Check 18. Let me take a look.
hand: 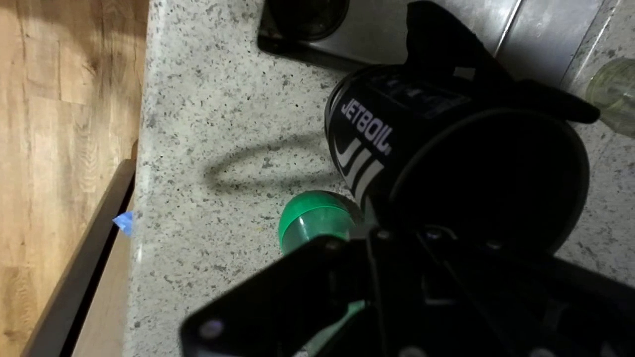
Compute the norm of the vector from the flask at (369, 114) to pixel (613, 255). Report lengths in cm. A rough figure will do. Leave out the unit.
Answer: 64
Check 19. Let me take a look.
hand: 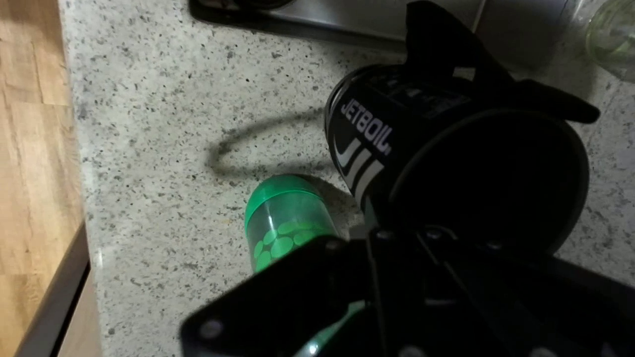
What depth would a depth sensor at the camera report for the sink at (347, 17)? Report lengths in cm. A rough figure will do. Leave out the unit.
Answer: 49
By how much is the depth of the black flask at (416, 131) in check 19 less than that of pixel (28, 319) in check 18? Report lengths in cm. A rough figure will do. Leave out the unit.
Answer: 138
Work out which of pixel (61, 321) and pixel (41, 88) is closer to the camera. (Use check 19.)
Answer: pixel (61, 321)
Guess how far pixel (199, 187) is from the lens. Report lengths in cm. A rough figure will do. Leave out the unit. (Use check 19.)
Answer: 38
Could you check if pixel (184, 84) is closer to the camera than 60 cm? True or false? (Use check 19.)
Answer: True.
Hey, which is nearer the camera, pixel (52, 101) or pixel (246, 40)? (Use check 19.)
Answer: pixel (246, 40)
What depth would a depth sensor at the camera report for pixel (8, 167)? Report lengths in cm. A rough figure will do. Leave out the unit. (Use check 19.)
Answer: 119
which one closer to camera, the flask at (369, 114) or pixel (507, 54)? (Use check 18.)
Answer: flask at (369, 114)
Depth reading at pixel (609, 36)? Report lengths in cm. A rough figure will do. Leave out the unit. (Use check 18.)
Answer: 45
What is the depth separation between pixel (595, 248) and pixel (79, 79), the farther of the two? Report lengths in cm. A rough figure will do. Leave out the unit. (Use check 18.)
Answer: 55
